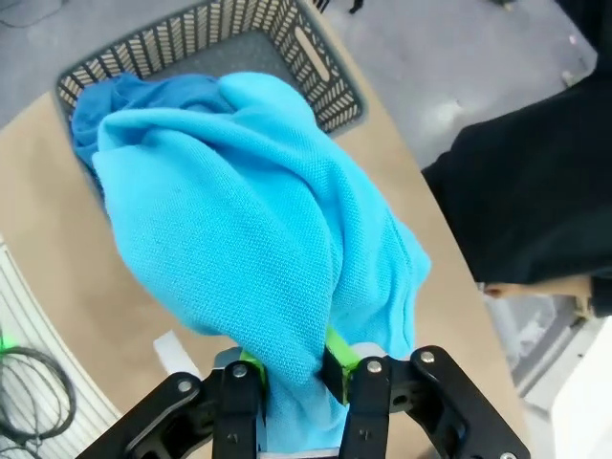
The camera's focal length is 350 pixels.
<question>How far do you reckon the spot at pixel (306, 360) is from the black T-shirt located at (535, 191) in centimeters? Return JSON.</question>
<answer>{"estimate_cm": 57.6}</answer>
<question>If you stretched a string from the spot at pixel (449, 77) straight to the spot at pixel (403, 114), how long would it be in centimeters? Return JSON.</question>
<answer>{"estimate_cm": 40.4}</answer>
<question>which is deeper the spot at pixel (528, 61) or the black T-shirt located at (535, 191)
Return JSON.</question>
<answer>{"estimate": "spot at pixel (528, 61)"}</answer>
